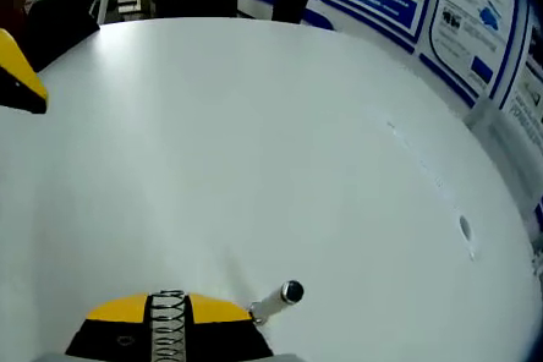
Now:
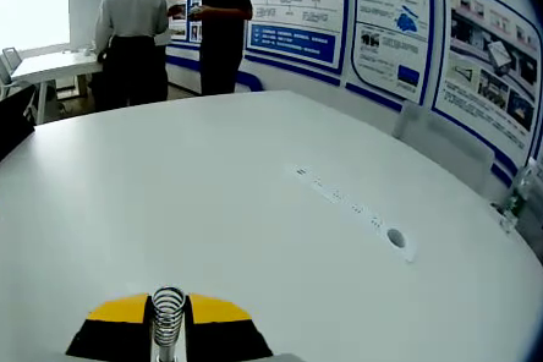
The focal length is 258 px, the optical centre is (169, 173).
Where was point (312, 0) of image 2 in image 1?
out of view
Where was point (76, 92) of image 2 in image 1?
[138, 7]
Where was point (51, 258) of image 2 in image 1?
[114, 167]
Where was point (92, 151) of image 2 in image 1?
[167, 53]
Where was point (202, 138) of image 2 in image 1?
[290, 62]
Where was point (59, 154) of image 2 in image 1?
[128, 53]
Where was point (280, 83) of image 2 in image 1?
[354, 33]
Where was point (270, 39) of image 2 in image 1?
out of view
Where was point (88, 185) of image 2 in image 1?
[164, 87]
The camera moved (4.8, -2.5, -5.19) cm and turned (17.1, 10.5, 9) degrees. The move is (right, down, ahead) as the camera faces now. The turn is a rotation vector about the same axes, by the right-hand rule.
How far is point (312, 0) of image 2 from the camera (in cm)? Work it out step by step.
Match in image 1: out of view, so can't triangulate
Estimated depth ~ 162.0 cm
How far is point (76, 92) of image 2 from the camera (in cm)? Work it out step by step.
Match in image 1: (138, 7)
Lens distortion: too large to triangulate
Estimated depth ~ 400.3 cm
